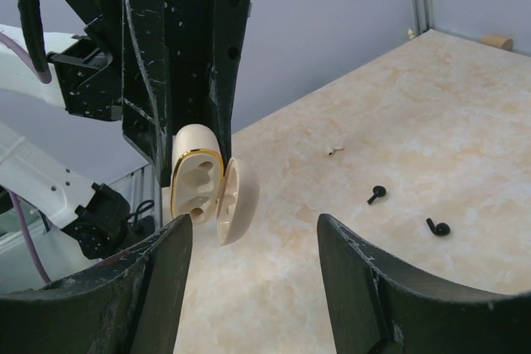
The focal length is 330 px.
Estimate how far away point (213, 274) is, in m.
0.48
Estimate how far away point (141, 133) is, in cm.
20.6
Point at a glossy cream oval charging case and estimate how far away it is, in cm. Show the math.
Pixel: (211, 192)
Opposite edges: (172, 162), (255, 208)
Apparent size = √((255 - 172)² + (208 - 162)²) = 95 px
Actual size ≈ 4.2 cm
Depth = focal length · actual size / apparent size = 330 · 4.2 / 95 = 14.6 cm
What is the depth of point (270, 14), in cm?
69.2
